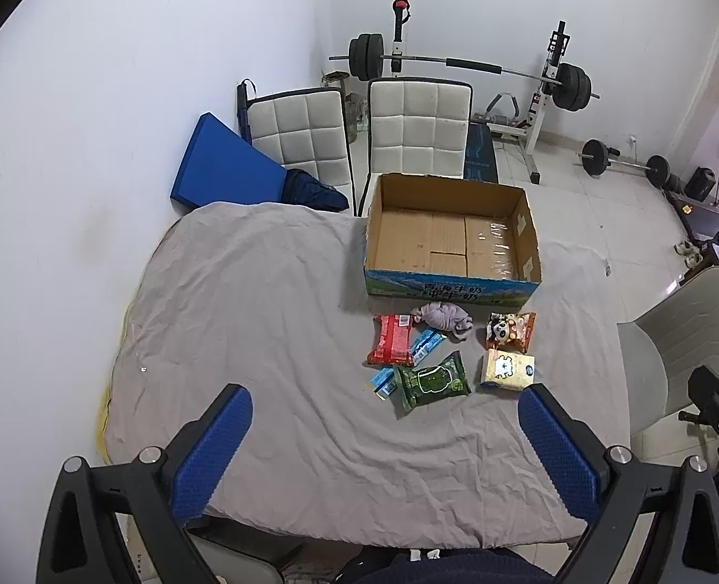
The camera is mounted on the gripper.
> I want to know how far the panda snack bag near <510, 331> is from the camera. Measure in mm. No need to be exact.
540 millimetres.
> Check which of the red packet near <391, 340> and the spot at pixel <596, 153> is farther from the camera.
The spot at pixel <596, 153>.
> Range to the spot at pixel <407, 50> in mm? No need to be exact.
1570 millimetres.
> The blue mat near <225, 170> or the green packet near <431, 382>: which one is farther away from the camera?
The blue mat.
